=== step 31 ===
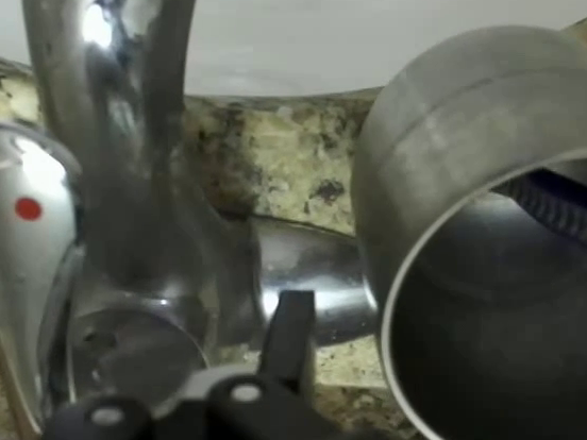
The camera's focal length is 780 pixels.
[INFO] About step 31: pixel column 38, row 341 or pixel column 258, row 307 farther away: pixel column 258, row 307
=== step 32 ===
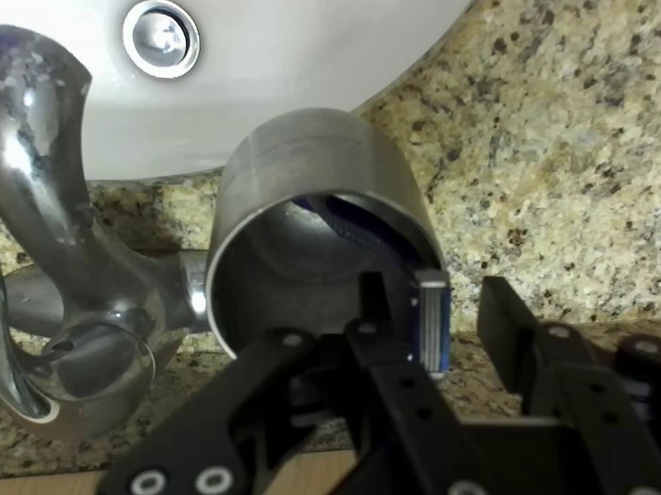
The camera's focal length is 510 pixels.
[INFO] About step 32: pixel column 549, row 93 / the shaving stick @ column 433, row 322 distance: 149 millimeters
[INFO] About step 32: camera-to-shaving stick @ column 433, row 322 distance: 168 millimeters
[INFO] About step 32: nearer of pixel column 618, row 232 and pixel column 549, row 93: pixel column 549, row 93
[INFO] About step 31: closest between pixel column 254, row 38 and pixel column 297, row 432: pixel column 297, row 432
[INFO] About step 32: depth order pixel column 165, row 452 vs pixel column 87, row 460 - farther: pixel column 87, row 460
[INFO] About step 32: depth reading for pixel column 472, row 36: 233 millimeters
